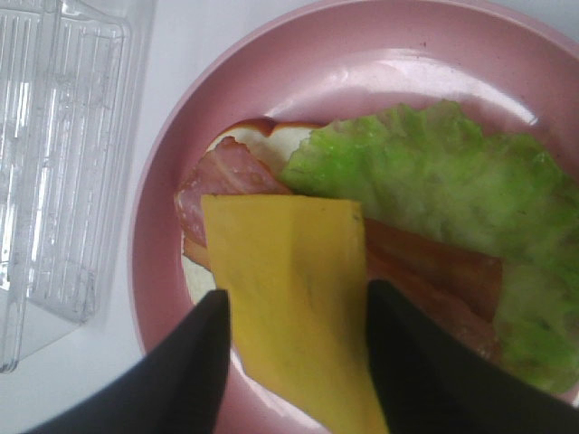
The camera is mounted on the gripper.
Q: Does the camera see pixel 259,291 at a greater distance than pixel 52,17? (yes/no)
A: No
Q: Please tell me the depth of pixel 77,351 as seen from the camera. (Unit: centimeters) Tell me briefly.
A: Pixel 77,351 has a depth from the camera of 26.5 cm.
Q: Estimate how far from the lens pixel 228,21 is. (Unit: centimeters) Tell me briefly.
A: The distance between the lens and pixel 228,21 is 21.3 cm.
